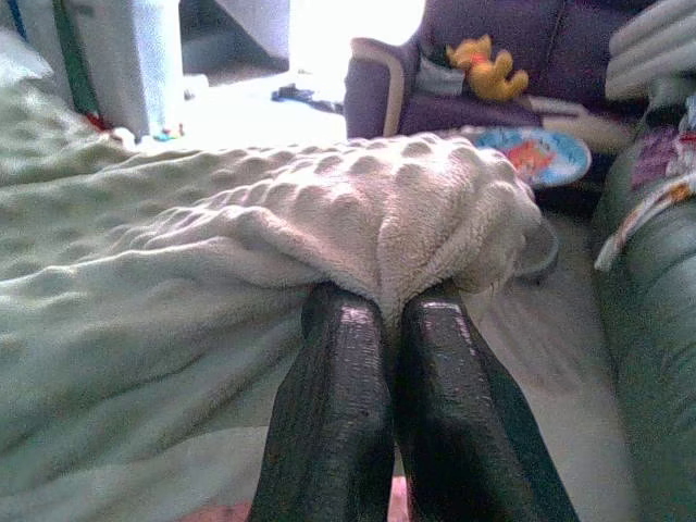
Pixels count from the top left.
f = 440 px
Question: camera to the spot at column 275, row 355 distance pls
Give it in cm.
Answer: It's about 10.5 centimetres away.

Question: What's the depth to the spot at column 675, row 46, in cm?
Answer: About 122.0 centimetres.

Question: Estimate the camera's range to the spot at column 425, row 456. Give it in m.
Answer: About 0.063 metres.

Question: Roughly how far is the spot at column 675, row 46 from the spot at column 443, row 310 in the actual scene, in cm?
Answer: They're about 155.8 centimetres apart.

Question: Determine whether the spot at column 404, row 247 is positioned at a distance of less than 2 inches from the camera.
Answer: no

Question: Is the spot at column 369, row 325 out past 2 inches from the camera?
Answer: yes

